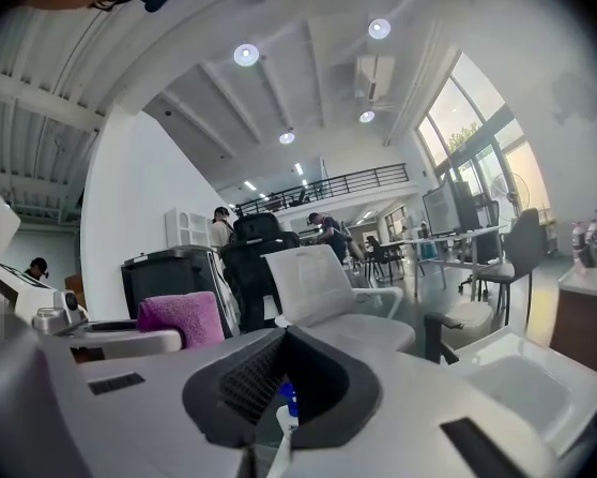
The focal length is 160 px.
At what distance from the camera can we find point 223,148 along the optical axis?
526.1 centimetres

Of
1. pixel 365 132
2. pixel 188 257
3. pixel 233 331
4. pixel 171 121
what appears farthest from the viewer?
pixel 365 132

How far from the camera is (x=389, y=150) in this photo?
18.250ft

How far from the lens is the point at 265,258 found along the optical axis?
2.697 ft

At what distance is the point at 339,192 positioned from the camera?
5.87 m

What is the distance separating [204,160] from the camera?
5.36 m

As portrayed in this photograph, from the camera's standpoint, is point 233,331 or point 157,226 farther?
point 157,226

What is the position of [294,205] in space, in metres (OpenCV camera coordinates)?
(-0.129, -1.241, 5.908)

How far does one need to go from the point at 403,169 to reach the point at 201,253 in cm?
703.5

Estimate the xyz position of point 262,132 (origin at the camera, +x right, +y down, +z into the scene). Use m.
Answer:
(-1.278, -4.043, 5.456)

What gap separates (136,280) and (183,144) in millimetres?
5989

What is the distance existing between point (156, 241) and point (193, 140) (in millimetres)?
4951

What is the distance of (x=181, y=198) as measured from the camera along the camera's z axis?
7.688ft

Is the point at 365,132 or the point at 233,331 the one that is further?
the point at 365,132

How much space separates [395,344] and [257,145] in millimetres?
6872

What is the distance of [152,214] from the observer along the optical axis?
1.72 meters

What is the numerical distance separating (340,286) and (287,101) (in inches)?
233.82

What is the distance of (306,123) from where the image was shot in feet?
18.05

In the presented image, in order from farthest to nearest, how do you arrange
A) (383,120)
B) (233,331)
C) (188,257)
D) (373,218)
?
1. (373,218)
2. (383,120)
3. (233,331)
4. (188,257)

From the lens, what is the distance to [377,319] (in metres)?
0.73

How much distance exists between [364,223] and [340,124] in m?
4.13

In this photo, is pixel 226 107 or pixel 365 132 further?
pixel 365 132

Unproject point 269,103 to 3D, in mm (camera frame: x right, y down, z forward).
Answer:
(-869, -4470, 4441)
